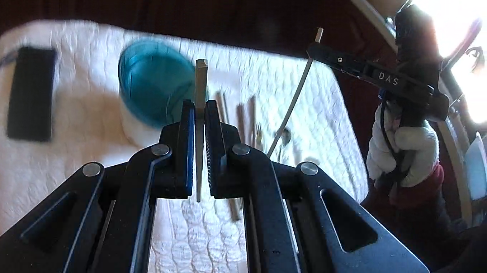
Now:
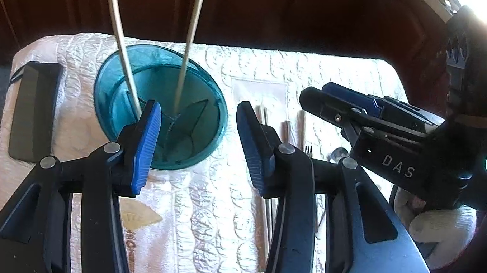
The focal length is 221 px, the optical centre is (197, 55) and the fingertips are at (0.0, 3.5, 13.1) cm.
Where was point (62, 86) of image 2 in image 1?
[57, 70]
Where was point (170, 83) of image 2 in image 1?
[162, 70]
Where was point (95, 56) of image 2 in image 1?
[89, 43]
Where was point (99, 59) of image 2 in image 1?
[93, 46]
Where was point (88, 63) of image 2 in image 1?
[83, 49]
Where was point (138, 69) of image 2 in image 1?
[140, 59]
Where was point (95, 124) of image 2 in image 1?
[90, 103]
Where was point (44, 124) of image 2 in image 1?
[42, 104]
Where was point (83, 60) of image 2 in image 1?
[78, 46]
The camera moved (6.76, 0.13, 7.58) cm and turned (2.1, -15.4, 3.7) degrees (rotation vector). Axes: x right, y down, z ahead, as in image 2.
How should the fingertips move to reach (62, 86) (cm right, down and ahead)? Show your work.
In image 1: (57, 70)
Lens distortion: significant, but it mostly cancels in the depth
With the camera's turn undone = (57, 70) rotated by (-2.1, 15.4, -3.7) degrees = (131, 82)
Disparity in x = 131 - 62 = 69 px
Pixels from centre = 131 - 197 = -66 px
Depth = (focal length · move right - pixels from centre · move ahead) / disparity = (221 · 6.76 - (-66) · 7.58) / 69 = (1493.96 - (-500.28)) / 69 = 1994.24 / 69 = 28.9 cm
Right of the camera ≈ -20.6 cm
Down from the camera ≈ 4.8 cm
Offset = (right, down, depth) - fingertips = (-20.6, 4.8, 28.9) - (0.0, 3.5, 13.1) = (-20.6, 1.3, 15.8) cm
Between the fingers? no
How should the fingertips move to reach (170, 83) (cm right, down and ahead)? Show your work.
In image 1: (162, 70)
Lens distortion: small
With the camera's turn undone = (162, 70) rotated by (-2.1, 15.4, -3.7) degrees = (223, 78)
Disparity in x = 223 - 170 = 53 px
Pixels from centre = 223 - 197 = 26 px
Depth = (focal length · move right - pixels from centre · move ahead) / disparity = (221 · 6.76 - 26 · 7.58) / 53 = (1493.96 - 197.08) / 53 = 1296.88 / 53 = 24.5 cm
Right of the camera = (x - centre x) · depth / focal length = (170 - 197) · 24.5 / 221 = -3.0 cm
Down from the camera = (y - centre y) · depth / focal length = (83 - 55) · 24.5 / 221 = 3.1 cm
Offset = (right, down, depth) - fingertips = (-3.0, 3.1, 24.5) - (0.0, 3.5, 13.1) = (-3.0, -0.4, 11.4) cm
Between the fingers? no
